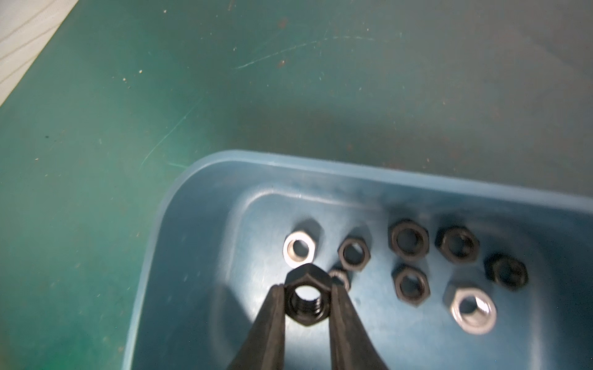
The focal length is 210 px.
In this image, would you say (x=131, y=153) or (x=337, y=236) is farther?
(x=131, y=153)

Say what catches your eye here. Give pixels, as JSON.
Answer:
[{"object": "storage box", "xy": [321, 170]}]

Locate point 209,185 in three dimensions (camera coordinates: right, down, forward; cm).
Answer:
(-6.1, 0.2, 13.7)

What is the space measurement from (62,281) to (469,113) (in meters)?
0.41

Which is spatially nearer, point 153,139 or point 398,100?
point 398,100

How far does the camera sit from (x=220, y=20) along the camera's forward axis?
0.702 feet

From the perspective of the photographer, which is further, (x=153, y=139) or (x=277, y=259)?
(x=153, y=139)

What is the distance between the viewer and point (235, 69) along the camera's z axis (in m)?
0.20

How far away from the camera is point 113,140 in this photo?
0.23 meters

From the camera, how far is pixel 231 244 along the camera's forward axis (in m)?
0.17

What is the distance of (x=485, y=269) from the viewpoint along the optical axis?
0.14 meters

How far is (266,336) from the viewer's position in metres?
0.06

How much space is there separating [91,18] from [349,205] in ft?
1.24

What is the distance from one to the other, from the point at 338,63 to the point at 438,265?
16.8 cm

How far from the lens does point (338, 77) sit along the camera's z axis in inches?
7.10

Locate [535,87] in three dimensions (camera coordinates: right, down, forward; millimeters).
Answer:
(167, -63, 148)

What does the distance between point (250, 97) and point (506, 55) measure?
206 mm

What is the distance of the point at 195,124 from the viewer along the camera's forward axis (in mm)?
204
